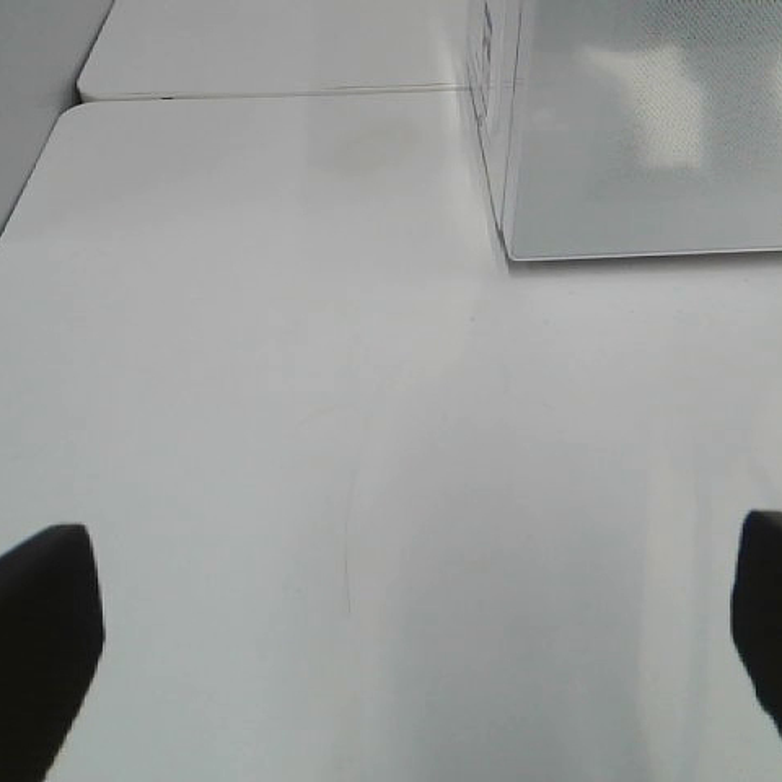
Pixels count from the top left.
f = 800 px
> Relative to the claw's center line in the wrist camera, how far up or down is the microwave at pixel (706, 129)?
Up by 2.9 centimetres
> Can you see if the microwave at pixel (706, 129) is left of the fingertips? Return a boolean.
False
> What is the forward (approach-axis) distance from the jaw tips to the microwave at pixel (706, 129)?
37.0 centimetres
